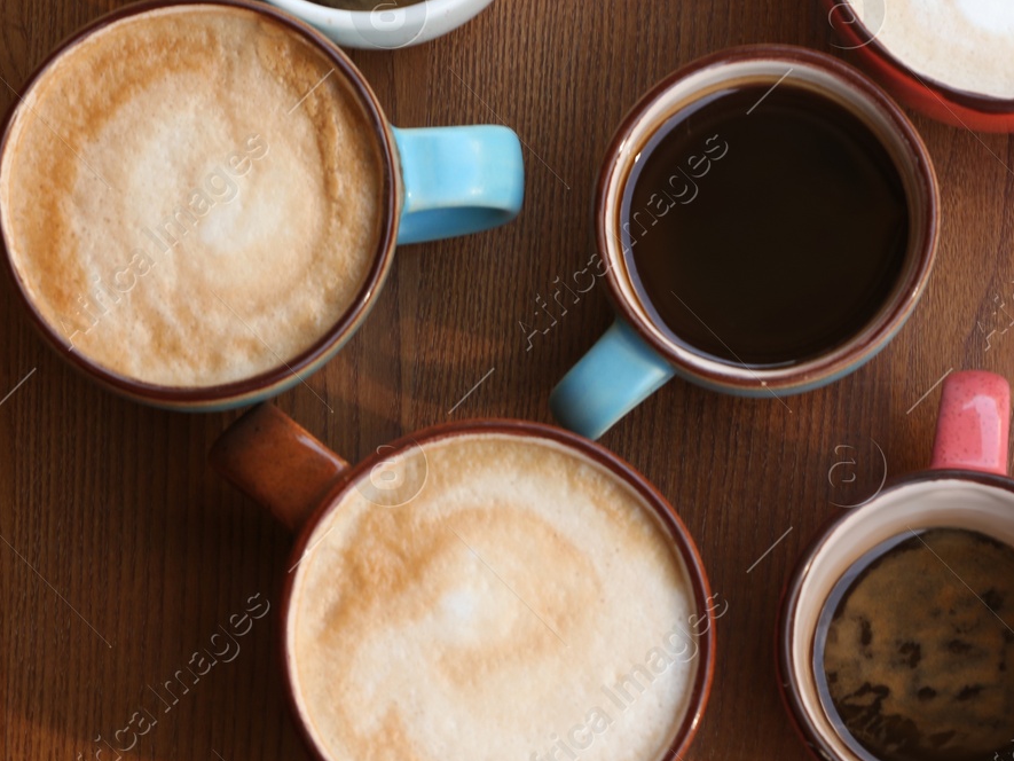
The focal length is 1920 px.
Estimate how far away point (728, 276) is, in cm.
46.7
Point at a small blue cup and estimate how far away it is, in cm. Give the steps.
Location: (663, 350)
Opposite edges: (575, 430), (869, 78)
Size in the image = √((869 − 575)² + (430 − 78)²) = 459 px
Actual size ≈ 10.5 cm
Depth = focal length × actual size ÷ size in the image = 1920 × 10.5 ÷ 459 = 43.9 cm
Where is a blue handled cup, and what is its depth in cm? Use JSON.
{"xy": [403, 188], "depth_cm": 44.6}
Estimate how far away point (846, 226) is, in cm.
46.5
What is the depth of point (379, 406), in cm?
48.6
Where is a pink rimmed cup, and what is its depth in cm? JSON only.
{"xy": [999, 518], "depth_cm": 45.4}
